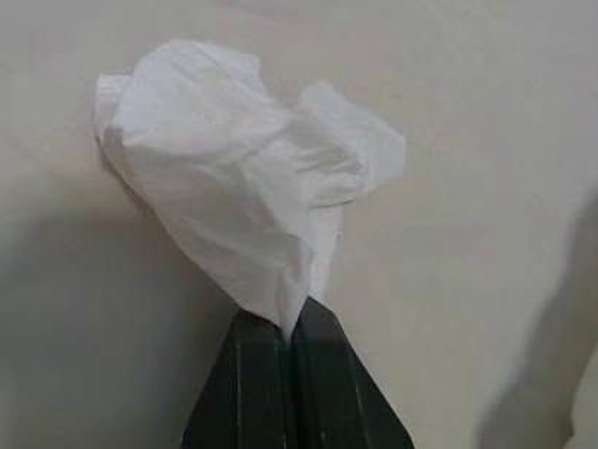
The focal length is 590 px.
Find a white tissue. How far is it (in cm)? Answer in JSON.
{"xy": [247, 178], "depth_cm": 9.5}
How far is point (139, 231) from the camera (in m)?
0.096
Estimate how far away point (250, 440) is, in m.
0.065
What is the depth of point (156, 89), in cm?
10.3
